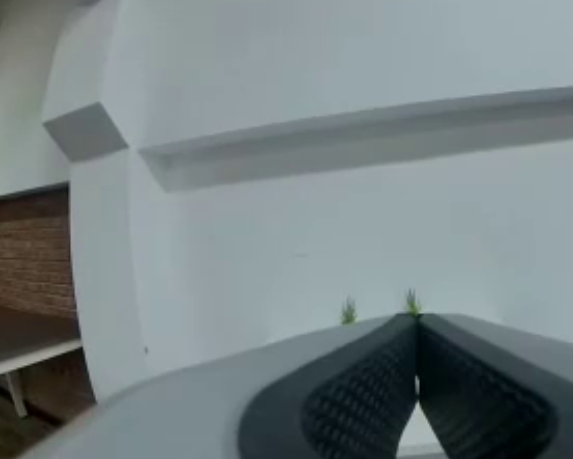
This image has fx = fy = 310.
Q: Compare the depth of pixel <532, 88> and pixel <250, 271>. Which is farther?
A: pixel <250, 271>
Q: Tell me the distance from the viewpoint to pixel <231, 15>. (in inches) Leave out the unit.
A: 44.5
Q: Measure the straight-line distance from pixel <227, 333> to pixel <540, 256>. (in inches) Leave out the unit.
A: 48.2
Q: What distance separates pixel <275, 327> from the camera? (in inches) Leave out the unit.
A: 48.9
